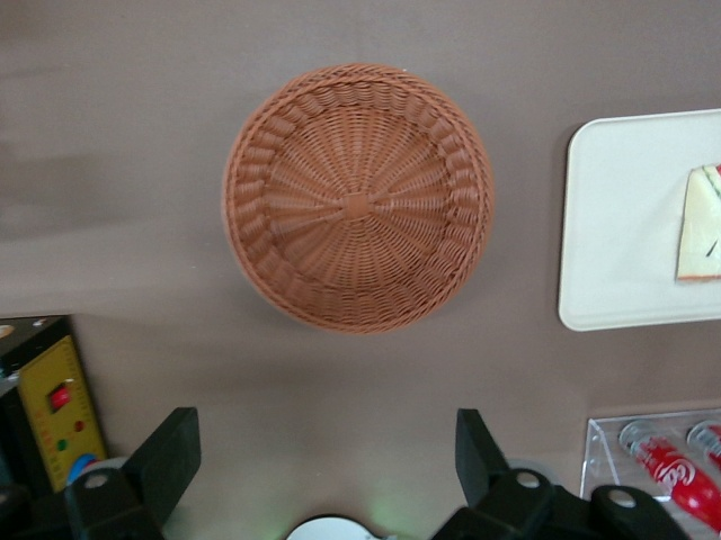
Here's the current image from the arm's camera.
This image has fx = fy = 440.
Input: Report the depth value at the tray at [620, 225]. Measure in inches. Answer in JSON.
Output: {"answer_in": 21.3}
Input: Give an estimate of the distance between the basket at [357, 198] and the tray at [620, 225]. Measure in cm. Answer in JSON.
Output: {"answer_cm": 33.0}
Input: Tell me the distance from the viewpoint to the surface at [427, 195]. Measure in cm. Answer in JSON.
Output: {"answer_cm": 51.3}
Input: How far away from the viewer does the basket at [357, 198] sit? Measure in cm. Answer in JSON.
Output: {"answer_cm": 51.3}
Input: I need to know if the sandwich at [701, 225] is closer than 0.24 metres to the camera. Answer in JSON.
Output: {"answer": false}
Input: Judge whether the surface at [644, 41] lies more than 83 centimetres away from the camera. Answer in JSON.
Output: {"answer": false}
